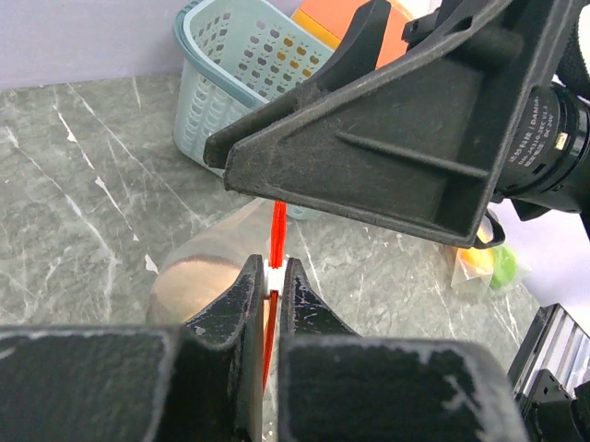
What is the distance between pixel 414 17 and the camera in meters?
0.48

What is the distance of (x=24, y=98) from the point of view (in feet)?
1.45

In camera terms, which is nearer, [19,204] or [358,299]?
[19,204]

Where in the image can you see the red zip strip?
(277, 228)

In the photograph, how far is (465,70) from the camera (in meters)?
0.12

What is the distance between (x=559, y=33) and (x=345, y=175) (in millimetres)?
76

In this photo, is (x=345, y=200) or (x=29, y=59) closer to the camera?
(x=345, y=200)

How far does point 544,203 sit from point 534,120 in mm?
60

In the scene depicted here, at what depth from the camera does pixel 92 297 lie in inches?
14.36

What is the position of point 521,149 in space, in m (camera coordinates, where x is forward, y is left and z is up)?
(0.156, -0.099, 0.032)

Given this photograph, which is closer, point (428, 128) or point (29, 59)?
point (428, 128)

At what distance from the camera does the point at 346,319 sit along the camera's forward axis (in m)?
0.49

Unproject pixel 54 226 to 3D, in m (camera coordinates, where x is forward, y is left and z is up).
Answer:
(0.383, 0.257, -0.003)

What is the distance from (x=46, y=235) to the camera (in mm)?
375

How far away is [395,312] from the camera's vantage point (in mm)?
534

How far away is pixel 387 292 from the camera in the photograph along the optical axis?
0.55 m

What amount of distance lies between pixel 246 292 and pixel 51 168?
1.373ft

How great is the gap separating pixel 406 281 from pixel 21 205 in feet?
1.71
